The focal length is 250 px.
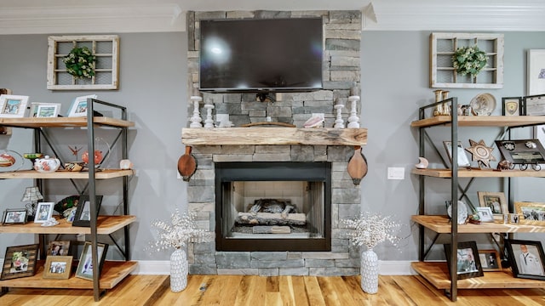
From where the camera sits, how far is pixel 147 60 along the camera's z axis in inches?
95.7

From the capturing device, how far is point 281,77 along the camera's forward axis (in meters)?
2.12

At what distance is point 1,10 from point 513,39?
15.9 feet

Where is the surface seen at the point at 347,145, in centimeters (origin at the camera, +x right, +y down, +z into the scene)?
(68, -7, 230)

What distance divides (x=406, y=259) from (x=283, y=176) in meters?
1.45

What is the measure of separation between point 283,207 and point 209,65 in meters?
1.52

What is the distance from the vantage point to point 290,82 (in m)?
2.11

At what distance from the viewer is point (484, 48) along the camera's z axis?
239cm

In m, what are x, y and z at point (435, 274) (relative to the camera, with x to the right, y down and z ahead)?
(1.40, 1.04, 2.15)

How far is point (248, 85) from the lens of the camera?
2131mm

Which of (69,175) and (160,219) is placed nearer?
(69,175)

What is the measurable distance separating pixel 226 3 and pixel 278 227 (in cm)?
213

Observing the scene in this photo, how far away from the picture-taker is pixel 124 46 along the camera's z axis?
2.43 metres

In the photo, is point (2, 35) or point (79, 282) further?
point (2, 35)

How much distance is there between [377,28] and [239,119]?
157 cm

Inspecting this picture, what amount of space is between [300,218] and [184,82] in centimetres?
174

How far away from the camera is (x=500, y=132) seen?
2.38m

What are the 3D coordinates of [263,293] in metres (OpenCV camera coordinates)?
(-0.07, 1.15, 2.05)

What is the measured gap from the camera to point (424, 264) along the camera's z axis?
7.64 feet

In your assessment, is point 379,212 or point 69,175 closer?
point 69,175

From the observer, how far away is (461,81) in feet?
7.78
